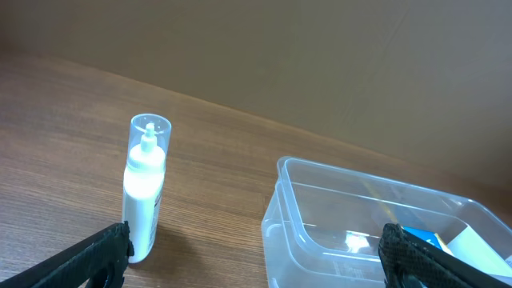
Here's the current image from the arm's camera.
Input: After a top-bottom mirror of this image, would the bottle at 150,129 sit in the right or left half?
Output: left
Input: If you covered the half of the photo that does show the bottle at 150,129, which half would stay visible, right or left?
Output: right
